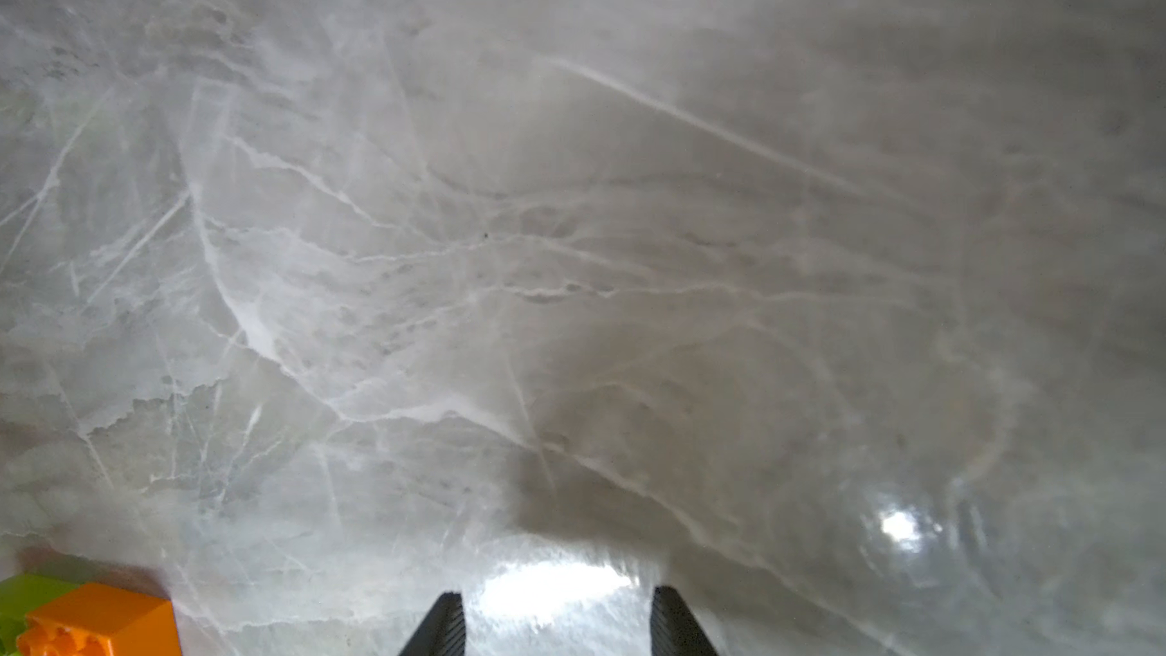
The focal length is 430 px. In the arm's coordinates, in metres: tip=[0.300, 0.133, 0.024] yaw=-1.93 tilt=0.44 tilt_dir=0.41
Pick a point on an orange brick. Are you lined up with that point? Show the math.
Orange brick: at (100, 637)
Where the gripper would land: (568, 574)
Error right in the picture ≈ -0.158 m
Error up in the picture ≈ -0.041 m
Picture right, in the arm's axes = (cos(yaw), sin(yaw)) = (cos(-1.93), sin(-1.93)) = (-0.352, -0.936)
Picture up, in the arm's axes = (-sin(yaw), cos(yaw)) = (0.936, -0.352)
Move = error right × picture right + error up × picture up = -0.158 × (-0.352, -0.936) + (-0.041) × (0.936, -0.352) = (0.017, 0.162) m
Goal = tip + move = (0.300, 0.133) + (0.017, 0.162) = (0.317, 0.295) m
Length of the move = √(0.017² + 0.162²) = 0.163 m
Lined up (within 0.02 m)? 0.163 ≥ 0.02, so no
